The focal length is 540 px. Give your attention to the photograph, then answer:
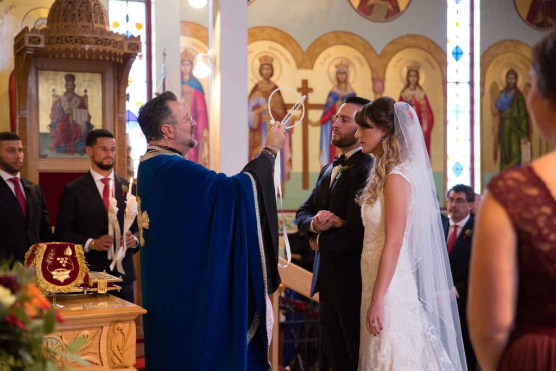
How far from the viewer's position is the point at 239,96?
515 centimetres

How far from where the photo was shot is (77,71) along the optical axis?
581cm

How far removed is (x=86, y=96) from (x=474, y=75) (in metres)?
7.82

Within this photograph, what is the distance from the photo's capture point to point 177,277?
105 inches

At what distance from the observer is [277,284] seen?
2.72 metres

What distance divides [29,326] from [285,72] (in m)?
9.10

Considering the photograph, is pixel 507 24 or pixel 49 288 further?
pixel 507 24

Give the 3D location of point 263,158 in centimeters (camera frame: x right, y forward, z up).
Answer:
(-7, 274, 14)

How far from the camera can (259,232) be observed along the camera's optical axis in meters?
2.66

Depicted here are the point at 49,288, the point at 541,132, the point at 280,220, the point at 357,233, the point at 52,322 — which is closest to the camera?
the point at 52,322

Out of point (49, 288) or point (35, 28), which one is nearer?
point (49, 288)

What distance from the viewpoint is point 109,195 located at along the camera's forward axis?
4.11 metres

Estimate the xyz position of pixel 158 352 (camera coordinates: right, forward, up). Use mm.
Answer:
(-596, 2697, -833)

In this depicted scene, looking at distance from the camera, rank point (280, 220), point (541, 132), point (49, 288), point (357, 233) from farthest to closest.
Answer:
point (280, 220)
point (357, 233)
point (49, 288)
point (541, 132)

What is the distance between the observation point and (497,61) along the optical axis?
10664 millimetres

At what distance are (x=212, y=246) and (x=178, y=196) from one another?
0.30 metres

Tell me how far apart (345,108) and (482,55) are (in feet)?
27.9

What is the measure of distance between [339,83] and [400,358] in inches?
311

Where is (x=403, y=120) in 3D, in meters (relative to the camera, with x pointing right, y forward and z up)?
(0.65, 2.80, 0.34)

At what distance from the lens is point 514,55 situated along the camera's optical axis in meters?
10.7

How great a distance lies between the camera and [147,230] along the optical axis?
2773 millimetres

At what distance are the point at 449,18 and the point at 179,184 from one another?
962 cm

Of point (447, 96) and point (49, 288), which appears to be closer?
point (49, 288)
